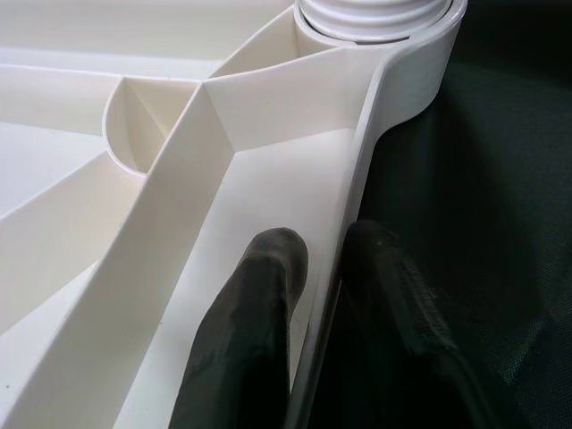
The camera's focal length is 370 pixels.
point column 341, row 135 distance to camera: 14.6 cm.
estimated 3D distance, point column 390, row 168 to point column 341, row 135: 2.5 cm.
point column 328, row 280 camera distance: 8.0 cm.
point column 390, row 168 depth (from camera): 13.3 cm.
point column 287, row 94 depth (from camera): 13.4 cm.
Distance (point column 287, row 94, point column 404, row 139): 4.7 cm.
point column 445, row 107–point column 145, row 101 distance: 11.9 cm.
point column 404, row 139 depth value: 13.8 cm.
